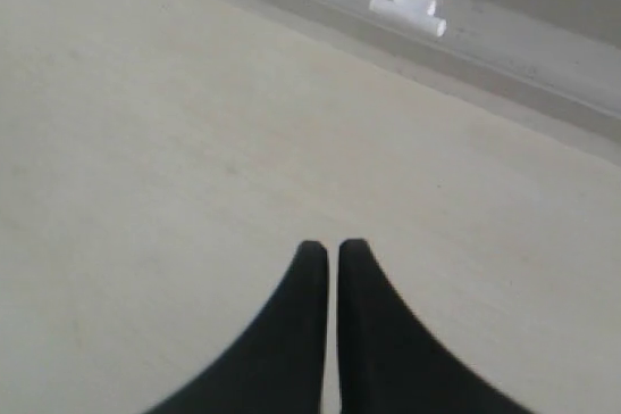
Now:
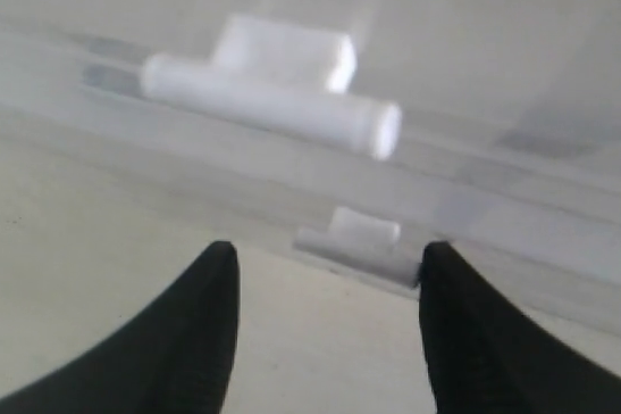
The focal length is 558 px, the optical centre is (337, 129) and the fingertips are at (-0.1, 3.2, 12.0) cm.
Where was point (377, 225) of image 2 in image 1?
[422, 0]
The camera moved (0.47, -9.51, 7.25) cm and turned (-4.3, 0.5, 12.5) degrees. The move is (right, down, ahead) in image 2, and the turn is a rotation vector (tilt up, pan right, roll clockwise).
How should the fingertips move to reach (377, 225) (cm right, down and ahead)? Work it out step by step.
Match in image 1: (422, 0)
Lens distortion: small
With the camera's turn undone = (422, 0) rotated by (4.3, -0.5, -12.5) degrees = (384, -60)
Shift in y = -60 - 225 = -285 px
Pixels from centre = -60 - 129 = -189 px
Depth = (focal length * move down - pixels from centre * move ahead) / shift = (558 * (-9.51) - (-189) * 7.25) / (-285) = (-5306.58 - (-1370.25)) / (-285) = -3936.33 / (-285) = 13.8 cm
Right of the camera = (x - centre x) * depth / focal length = (377 - 337) * 13.8 / 558 = 1.0 cm
Down from the camera = (y - centre y) * depth / focal length = (225 - 129) * 13.8 / 558 = 2.4 cm
Offset = (right, down, depth) - fingertips = (1.0, 2.4, 13.8) - (-0.1, 3.2, 12.0) = (1.1, -0.8, 1.8) cm
Between the fingers? no
